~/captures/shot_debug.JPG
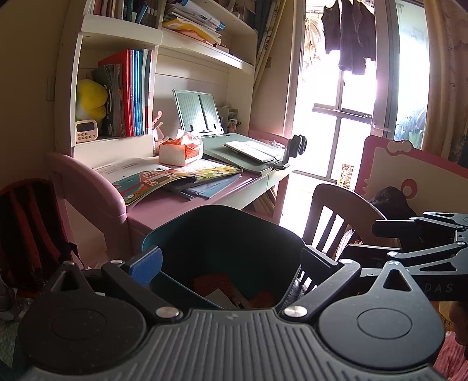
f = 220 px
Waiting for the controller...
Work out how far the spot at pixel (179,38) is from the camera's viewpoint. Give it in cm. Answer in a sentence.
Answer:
I'd estimate 65.4 centimeters.
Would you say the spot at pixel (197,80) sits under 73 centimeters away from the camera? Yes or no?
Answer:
no
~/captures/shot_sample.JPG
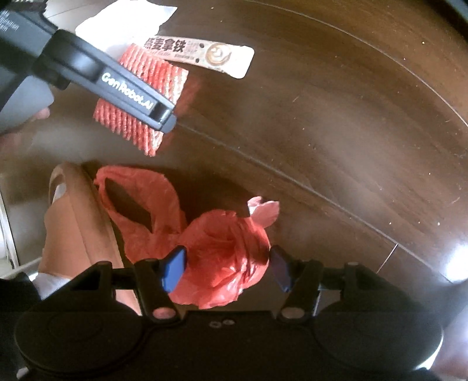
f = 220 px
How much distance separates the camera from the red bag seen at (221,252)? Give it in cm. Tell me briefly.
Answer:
Around 13.2 centimeters.
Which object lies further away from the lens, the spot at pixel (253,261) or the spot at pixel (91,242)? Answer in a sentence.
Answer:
The spot at pixel (91,242) is further away.
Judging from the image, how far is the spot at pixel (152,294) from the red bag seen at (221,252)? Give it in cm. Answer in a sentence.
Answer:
They're about 7.0 centimeters apart.
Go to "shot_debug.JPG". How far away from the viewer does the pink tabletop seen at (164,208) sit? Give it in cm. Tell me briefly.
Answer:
Maybe 40.4 centimeters.
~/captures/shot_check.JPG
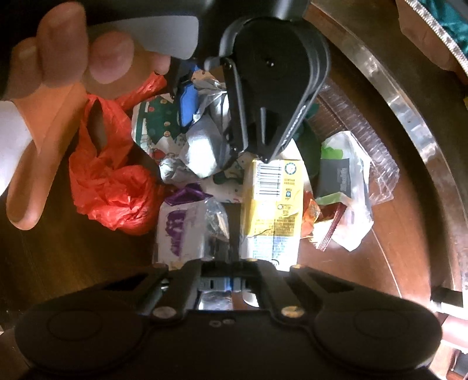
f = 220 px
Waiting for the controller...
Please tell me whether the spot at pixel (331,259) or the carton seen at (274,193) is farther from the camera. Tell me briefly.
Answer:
The spot at pixel (331,259), I'd say.
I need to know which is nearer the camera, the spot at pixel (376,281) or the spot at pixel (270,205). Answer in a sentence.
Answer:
That's the spot at pixel (270,205).
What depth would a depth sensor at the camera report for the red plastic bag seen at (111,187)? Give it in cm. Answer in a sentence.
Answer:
It's roughly 16.8 centimeters from the lens.
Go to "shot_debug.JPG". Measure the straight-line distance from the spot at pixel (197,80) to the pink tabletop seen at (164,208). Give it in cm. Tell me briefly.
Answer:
91.0 centimeters or so.
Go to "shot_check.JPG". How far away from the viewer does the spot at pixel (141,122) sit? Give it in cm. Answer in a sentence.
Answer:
Its depth is about 19.5 centimeters.
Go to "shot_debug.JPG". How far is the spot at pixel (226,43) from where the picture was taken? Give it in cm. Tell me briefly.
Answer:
Depth: 115.1 centimeters.
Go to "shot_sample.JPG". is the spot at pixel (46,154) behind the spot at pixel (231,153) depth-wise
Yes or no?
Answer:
yes
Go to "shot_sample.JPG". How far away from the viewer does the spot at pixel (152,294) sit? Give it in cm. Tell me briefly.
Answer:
6.5 centimeters, roughly.
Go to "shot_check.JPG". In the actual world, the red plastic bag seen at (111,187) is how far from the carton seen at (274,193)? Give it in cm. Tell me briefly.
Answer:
Around 13.6 centimeters.
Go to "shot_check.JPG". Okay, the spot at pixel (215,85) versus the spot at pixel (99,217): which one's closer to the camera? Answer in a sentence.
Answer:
The spot at pixel (99,217) is closest.
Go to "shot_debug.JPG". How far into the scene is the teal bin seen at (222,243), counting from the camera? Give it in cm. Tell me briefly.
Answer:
Roughly 45.5 centimeters from the viewpoint.
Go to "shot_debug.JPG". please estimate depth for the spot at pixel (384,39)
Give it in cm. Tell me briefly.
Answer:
86.3 centimeters.
